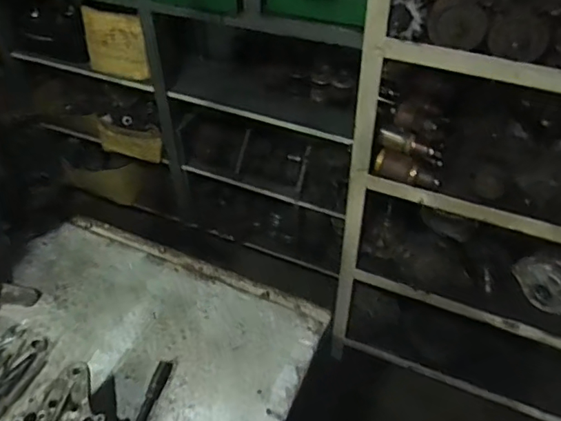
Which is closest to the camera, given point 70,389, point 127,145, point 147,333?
point 70,389

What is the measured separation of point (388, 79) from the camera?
48.17 inches

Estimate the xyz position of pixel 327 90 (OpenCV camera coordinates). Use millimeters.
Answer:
(130, -337, 1449)

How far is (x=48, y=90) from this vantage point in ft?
5.97

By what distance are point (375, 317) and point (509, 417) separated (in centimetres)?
48.7

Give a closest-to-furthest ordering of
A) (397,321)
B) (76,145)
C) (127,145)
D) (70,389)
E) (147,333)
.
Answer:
1. (70,389)
2. (147,333)
3. (397,321)
4. (127,145)
5. (76,145)

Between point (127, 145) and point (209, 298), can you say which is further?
point (127, 145)

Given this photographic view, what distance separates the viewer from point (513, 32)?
80.3cm

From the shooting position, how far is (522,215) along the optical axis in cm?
106.2

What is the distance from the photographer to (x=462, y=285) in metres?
1.27

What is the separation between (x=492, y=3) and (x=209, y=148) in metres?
1.07

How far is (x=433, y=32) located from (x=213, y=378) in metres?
0.65

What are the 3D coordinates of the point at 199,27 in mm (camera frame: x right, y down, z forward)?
(-249, -559, 1569)

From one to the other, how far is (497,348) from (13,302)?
4.425ft

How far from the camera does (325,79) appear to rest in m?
1.44

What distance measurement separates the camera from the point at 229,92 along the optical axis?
1600mm

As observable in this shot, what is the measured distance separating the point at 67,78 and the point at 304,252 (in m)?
1.02

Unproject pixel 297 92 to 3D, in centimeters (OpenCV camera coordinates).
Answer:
(4.9, -34.5, 151.1)

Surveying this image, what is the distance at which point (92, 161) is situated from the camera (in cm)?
196.3

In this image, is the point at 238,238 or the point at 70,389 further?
the point at 238,238

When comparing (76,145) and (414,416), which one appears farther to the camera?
(76,145)

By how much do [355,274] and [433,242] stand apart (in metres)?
0.24

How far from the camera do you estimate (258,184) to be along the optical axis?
1693 millimetres
